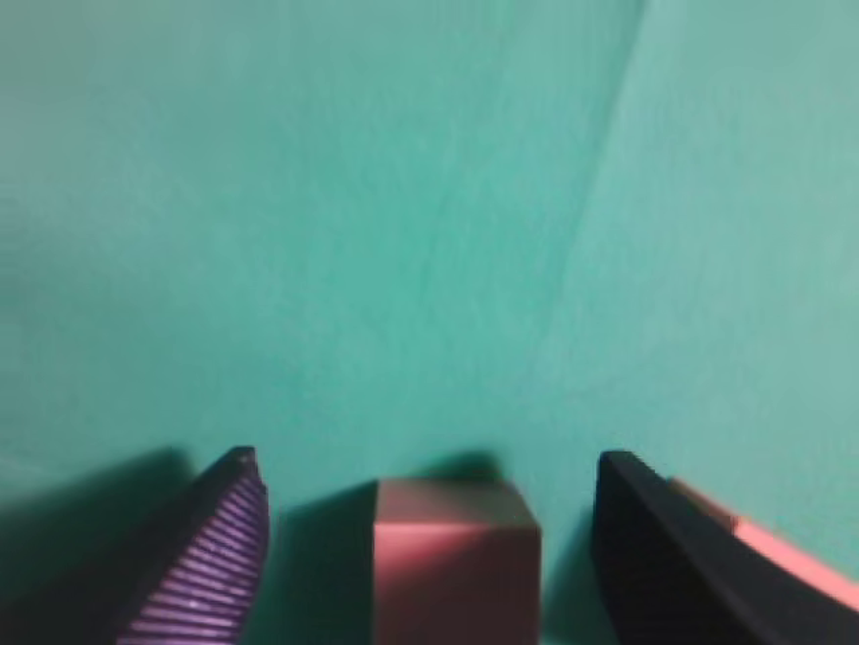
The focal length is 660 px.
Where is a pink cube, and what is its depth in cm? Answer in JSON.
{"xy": [458, 543], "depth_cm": 11.9}
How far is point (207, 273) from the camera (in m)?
0.146
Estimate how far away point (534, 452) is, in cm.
15.0
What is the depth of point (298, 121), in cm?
14.5
